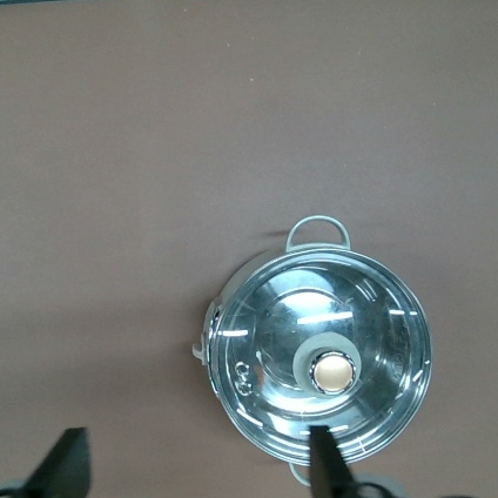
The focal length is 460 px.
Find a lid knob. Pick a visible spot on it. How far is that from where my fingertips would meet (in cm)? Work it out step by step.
Where the fingertips would meet: pixel (198, 441), depth ~ 16.4 cm
Lid knob: pixel (334, 370), depth ~ 43.6 cm
Forward = object depth - fingertip depth = 43.6 - 16.4 = 27.2 cm
Right of the fingertips ~ 11.2 cm
Down from the fingertips ~ 3.2 cm
Distance = sqrt(forward**2 + right**2 + down**2) = sqrt(27.2**2 + 11.2**2 + 3.2**2) = 29.6 cm
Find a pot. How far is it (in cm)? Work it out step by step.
Position in the image: (315, 338)
Edge pixels: (239, 431), (395, 274)
Apparent span = sqrt((395 - 239)**2 + (431 - 274)**2) = 221 px
Physical span ~ 23.9 cm
Distance from the camera = focal length * physical span / apparent span = 460 * 23.9 / 221 = 49.7 cm
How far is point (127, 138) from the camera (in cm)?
60.3
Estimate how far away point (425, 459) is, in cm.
63.2
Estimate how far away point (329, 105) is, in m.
0.602
